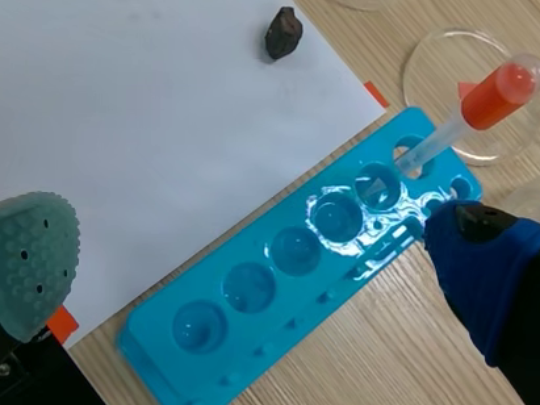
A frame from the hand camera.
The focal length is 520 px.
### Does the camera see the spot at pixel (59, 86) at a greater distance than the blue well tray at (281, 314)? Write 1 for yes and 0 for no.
1

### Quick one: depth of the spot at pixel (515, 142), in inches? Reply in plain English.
The z-distance from the camera to the spot at pixel (515, 142) is 12.4 in.

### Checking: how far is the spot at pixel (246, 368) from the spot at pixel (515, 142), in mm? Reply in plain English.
Going straight from the spot at pixel (246, 368) to the spot at pixel (515, 142) covers 228 mm.

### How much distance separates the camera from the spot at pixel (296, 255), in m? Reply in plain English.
From the lens, the spot at pixel (296, 255) is about 0.197 m away.

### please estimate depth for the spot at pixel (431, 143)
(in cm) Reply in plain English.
Seen from the camera, the spot at pixel (431, 143) lies at a depth of 18.3 cm.

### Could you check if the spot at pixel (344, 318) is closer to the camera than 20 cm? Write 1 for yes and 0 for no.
0

